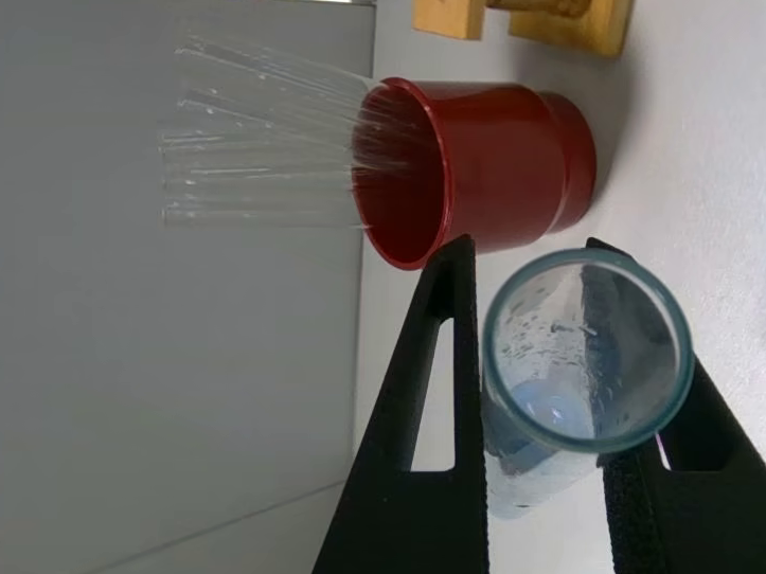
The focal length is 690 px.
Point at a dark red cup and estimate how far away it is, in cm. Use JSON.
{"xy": [485, 145], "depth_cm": 27.6}
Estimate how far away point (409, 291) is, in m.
0.48
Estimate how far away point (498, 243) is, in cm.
30.5
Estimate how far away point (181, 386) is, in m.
0.49
